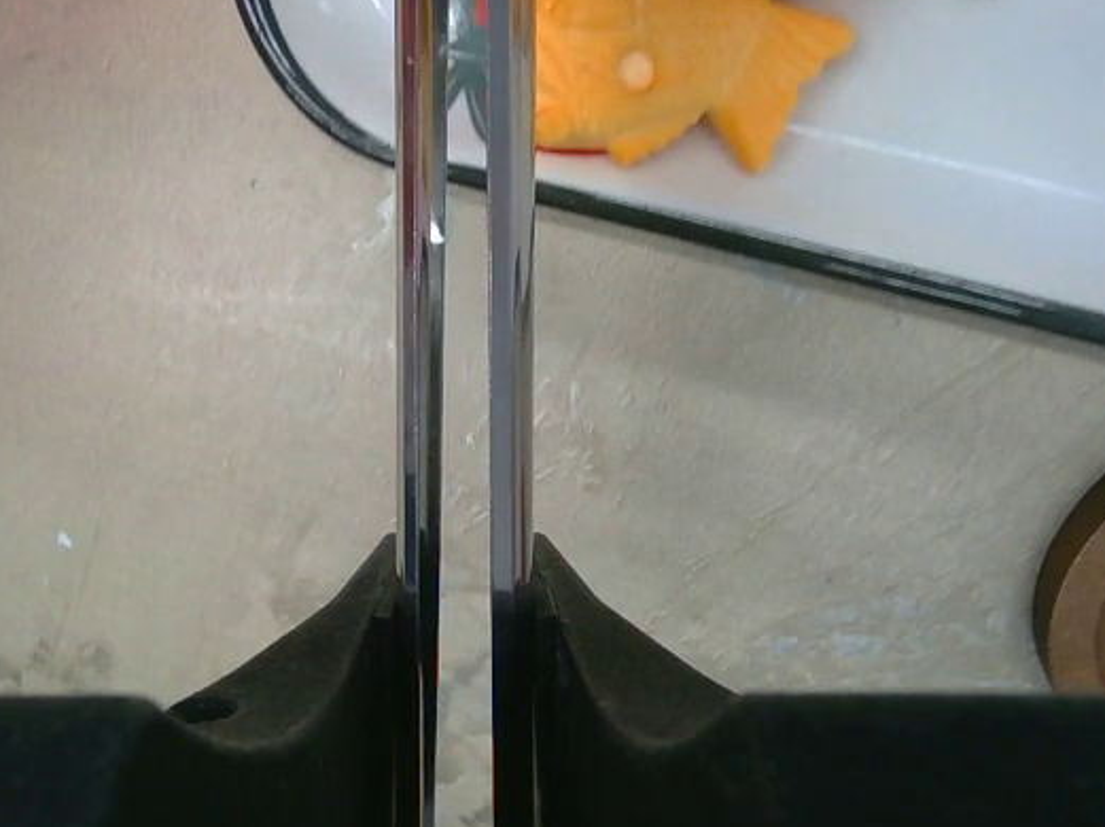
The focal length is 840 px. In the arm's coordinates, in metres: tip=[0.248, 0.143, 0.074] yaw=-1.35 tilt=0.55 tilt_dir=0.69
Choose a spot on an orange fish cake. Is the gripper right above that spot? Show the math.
Orange fish cake: at (650, 51)
Where the gripper would land: (535, 426)
Error right in the image ~ 0.023 m
Error up in the image ~ 0.082 m
Image right, in the arm's axes = (cos(yaw), sin(yaw)) = (cos(-1.35), sin(-1.35)) = (0.219, -0.976)
Image up, in the arm's axes = (-sin(yaw), cos(yaw)) = (0.976, 0.219)
Move = error right * image right + error up * image up = 0.023 * (0.219, -0.976) + 0.082 * (0.976, 0.219) = (0.085, -0.004) m
New position = tip + move = (0.248, 0.143) + (0.085, -0.004) = (0.333, 0.139) m
Distance to move = sqrt(0.085**2 + (-0.004)**2) = 0.085 m
Lined up (within 0.02 m)? 0.085 >= 0.02, so no
